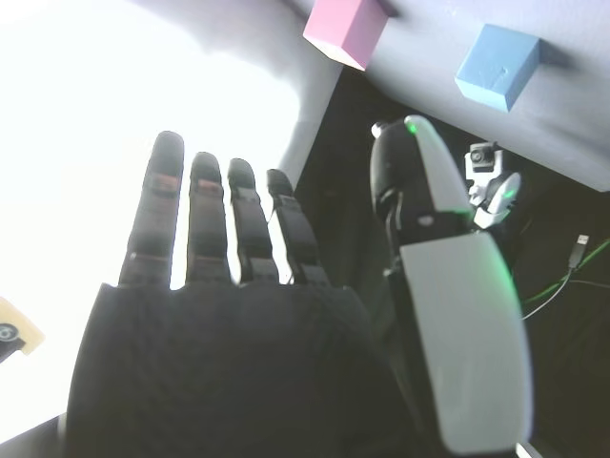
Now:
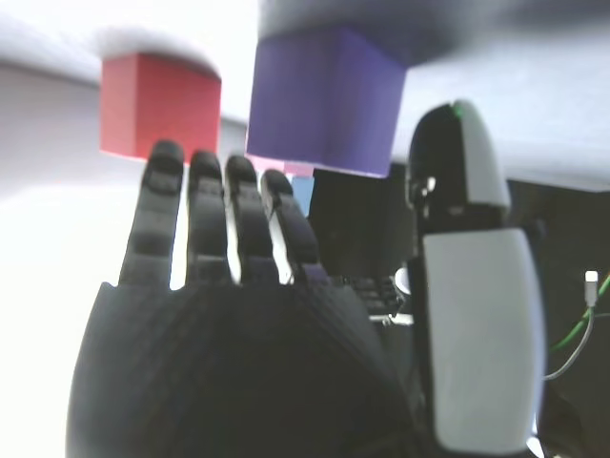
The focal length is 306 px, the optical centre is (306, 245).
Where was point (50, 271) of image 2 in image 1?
[65, 77]
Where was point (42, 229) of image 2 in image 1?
[67, 28]
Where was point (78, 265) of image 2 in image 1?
[94, 83]
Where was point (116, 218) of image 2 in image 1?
[142, 49]
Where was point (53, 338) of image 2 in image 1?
[52, 149]
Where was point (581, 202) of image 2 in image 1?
[575, 199]
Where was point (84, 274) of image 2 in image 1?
[97, 95]
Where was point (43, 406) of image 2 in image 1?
[27, 215]
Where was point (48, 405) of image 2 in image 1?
[31, 216]
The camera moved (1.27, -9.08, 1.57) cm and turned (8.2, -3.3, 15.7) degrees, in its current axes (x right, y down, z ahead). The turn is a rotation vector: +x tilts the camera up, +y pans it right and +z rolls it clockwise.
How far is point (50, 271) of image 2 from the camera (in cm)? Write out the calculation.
Match in image 1: (65, 77)
Lens distortion: too large to triangulate
Estimated depth ~ 33.1 cm
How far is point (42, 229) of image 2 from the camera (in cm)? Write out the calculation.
Match in image 1: (67, 28)
Lens distortion: too large to triangulate
Estimated depth ~ 31.8 cm
